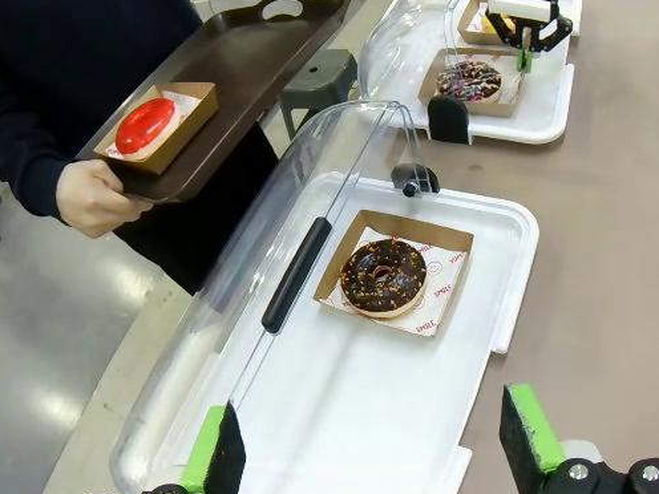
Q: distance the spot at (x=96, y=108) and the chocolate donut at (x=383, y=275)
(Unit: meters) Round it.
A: Straight line: 0.47 m.
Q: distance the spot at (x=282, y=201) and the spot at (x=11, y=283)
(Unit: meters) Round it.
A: Straight line: 2.52 m.
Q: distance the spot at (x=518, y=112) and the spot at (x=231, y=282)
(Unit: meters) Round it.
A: Straight line: 0.47 m.
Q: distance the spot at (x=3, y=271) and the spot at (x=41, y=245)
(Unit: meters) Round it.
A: Straight line: 0.34 m.
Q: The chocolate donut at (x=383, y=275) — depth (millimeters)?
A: Depth: 512 mm.
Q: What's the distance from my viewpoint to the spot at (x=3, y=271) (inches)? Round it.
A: The spot at (x=3, y=271) sits about 92 in away.
